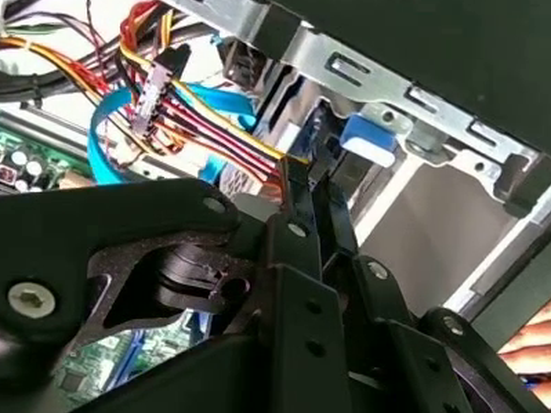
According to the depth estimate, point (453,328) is twelve centimetres from the camera.
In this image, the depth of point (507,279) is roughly nineteen centimetres.
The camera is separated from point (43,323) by seven centimetres.
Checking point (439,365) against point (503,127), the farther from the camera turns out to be point (503,127).
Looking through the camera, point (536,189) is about seventeen centimetres away.
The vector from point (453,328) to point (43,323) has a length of nine centimetres.
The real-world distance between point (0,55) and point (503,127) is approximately twenty-seven centimetres.
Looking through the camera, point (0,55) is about thirty-one centimetres away.
